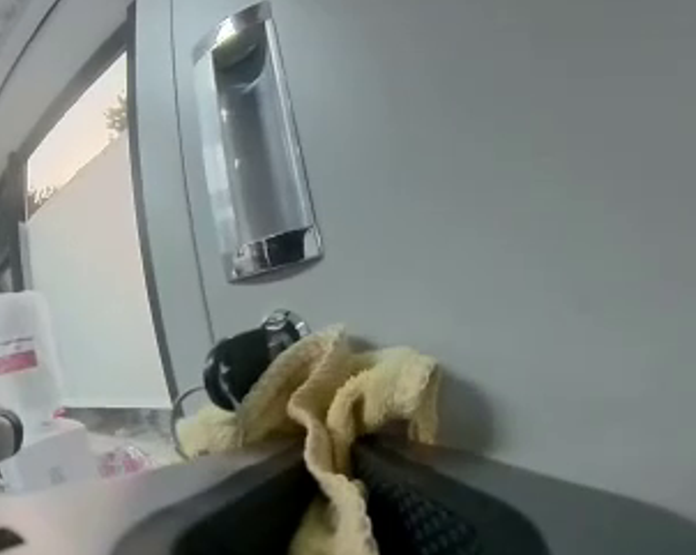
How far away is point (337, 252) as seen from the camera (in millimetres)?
109

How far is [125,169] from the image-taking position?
4.665 feet

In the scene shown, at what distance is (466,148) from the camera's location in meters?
0.091

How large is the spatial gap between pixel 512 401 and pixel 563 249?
4.4 cm

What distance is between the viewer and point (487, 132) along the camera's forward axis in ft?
0.289

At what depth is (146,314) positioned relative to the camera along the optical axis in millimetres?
1374

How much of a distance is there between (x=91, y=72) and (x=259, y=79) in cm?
230.6

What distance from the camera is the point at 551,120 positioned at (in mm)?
81

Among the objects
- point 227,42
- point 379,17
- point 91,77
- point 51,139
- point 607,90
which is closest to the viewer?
point 607,90

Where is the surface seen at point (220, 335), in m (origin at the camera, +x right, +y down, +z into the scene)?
(-0.050, 0.023, 0.131)

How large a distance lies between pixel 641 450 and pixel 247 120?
0.543ft

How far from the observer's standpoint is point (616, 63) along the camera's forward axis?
72 mm

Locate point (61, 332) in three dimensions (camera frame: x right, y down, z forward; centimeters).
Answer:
(-175.7, 34.8, 177.4)

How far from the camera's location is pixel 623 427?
0.253 feet

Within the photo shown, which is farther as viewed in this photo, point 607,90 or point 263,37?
point 263,37

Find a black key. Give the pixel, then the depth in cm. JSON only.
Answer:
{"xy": [236, 369], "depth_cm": 10.8}

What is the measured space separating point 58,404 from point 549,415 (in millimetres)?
1479

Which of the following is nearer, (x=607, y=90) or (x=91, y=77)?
(x=607, y=90)

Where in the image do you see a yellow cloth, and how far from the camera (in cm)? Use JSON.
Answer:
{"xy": [339, 411], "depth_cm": 10.0}
